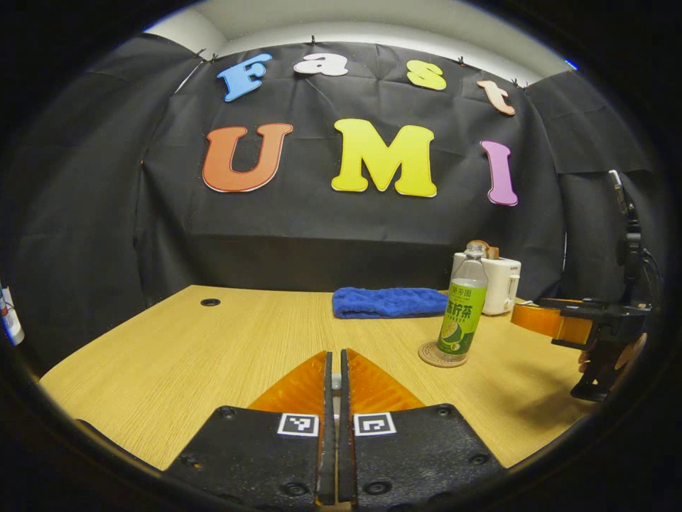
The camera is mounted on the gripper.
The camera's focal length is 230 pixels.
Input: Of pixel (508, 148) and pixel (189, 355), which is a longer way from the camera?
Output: pixel (508, 148)
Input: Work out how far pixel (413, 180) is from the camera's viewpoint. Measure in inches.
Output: 24.6 inches
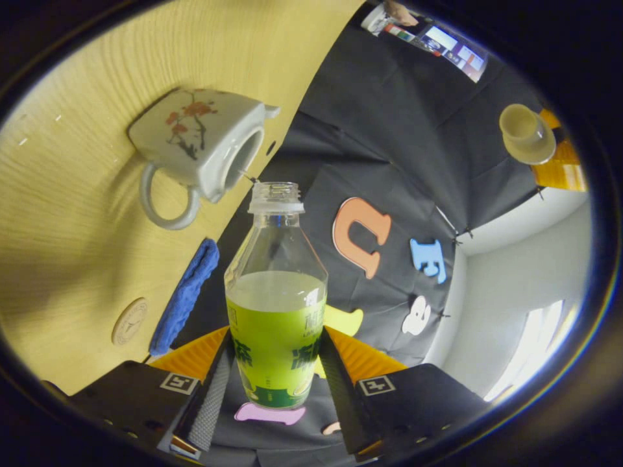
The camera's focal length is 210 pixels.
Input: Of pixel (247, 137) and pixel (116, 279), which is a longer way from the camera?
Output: pixel (116, 279)
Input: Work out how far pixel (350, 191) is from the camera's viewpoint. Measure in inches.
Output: 35.2 inches
